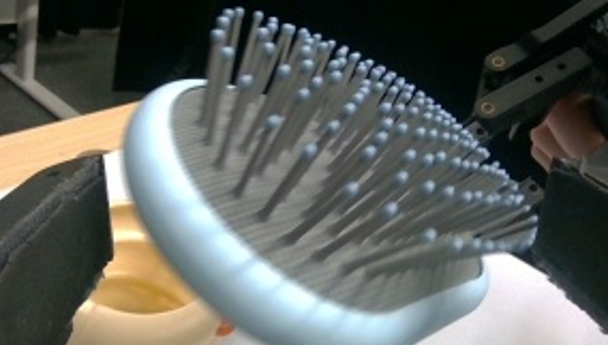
Looking through the camera, the point at (x=172, y=226) is about 7.7 cm away.
Seen from the camera, the point at (x=587, y=335) lies at a depth of 47.6 cm.
Looking at the point at (x=193, y=31) and the point at (x=549, y=95), the camera sits closer to the point at (x=549, y=95).
The point at (x=56, y=108) is at a depth of 158.9 cm.
Seen from the camera, the point at (x=33, y=1) lies at a depth of 150.7 cm.
The straight-line distance between the point at (x=469, y=41) and the point at (x=56, y=108) is 136.3 cm.
Between the point at (x=587, y=335) and the point at (x=549, y=95), the distance is 38.6 cm.
